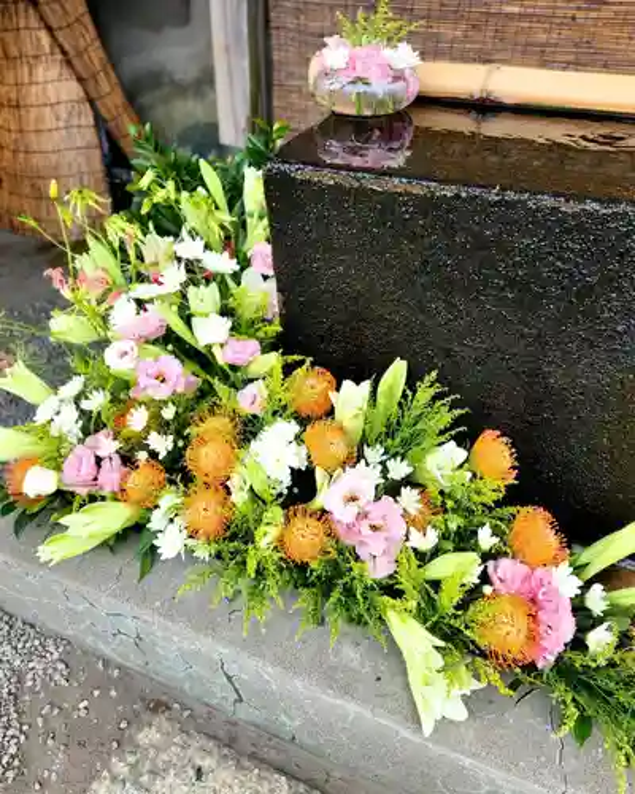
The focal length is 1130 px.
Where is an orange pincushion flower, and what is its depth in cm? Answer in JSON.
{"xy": [505, 629], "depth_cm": 134.1}
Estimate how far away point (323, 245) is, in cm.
150.0
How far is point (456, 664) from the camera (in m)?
1.379
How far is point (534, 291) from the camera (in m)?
1.414
